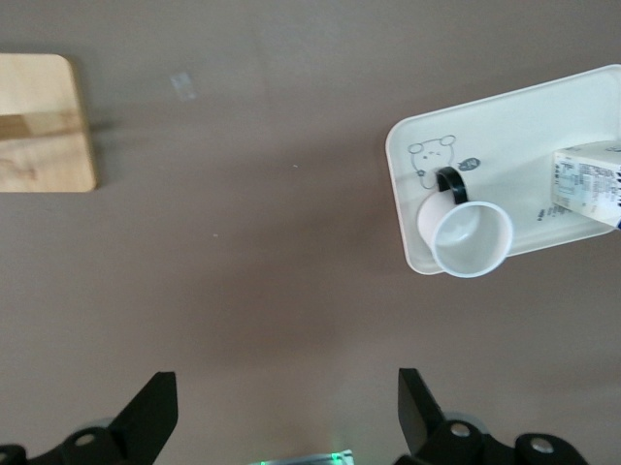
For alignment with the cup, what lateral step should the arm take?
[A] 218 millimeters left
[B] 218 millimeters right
B
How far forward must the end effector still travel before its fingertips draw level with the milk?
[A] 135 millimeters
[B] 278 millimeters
B
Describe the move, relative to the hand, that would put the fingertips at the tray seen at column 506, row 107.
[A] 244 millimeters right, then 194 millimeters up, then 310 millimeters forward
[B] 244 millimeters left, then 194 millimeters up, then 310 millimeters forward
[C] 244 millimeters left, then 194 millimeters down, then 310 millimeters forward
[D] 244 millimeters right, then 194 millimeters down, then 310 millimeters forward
A
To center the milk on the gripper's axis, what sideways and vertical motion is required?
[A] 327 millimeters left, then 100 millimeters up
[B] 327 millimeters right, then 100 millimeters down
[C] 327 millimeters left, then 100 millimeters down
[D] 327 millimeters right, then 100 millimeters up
D
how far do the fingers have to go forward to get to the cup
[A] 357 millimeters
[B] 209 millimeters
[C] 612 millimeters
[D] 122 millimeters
A
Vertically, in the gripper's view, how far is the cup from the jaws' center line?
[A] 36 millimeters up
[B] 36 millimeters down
A
